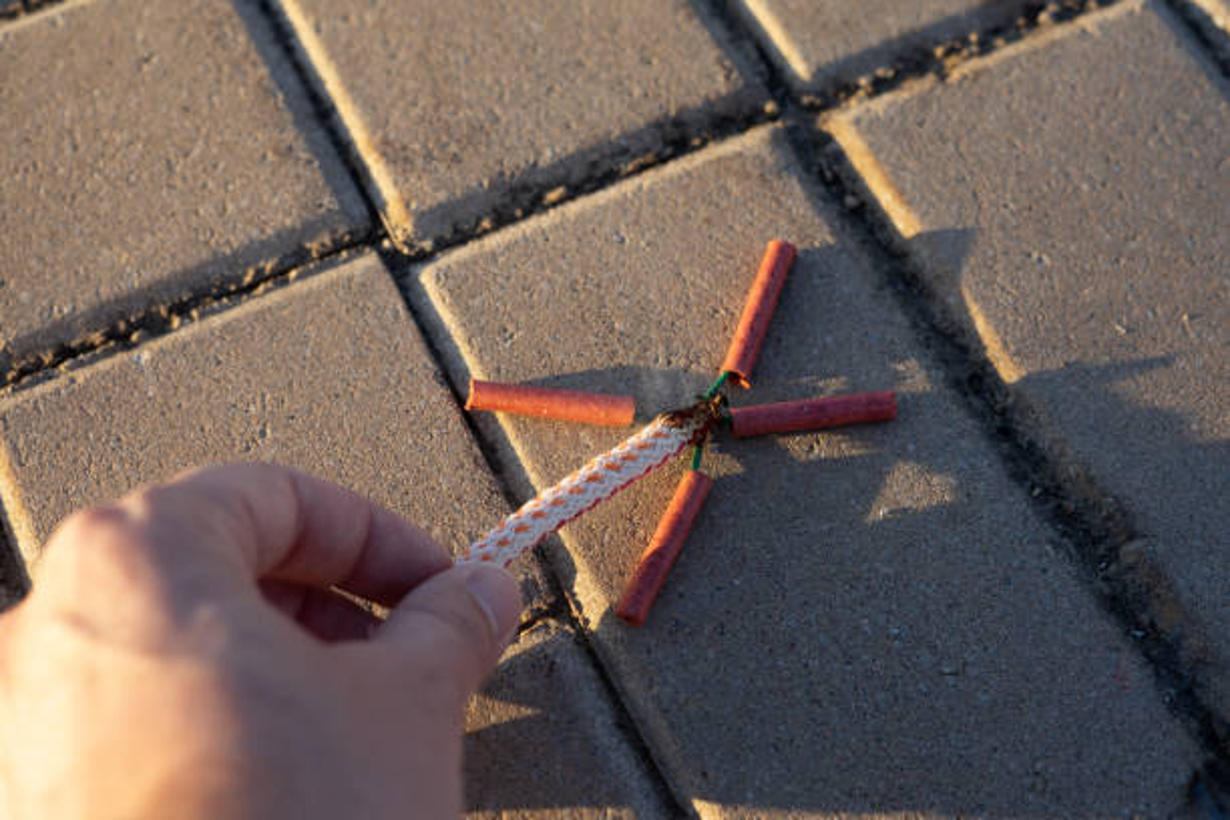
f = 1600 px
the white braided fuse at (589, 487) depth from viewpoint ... 31cm
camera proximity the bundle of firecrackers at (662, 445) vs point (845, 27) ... The bundle of firecrackers at (662, 445)
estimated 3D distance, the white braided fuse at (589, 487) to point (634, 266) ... 6cm
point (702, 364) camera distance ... 34cm
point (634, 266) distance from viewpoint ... 35cm
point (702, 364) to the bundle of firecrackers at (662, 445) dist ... 3cm
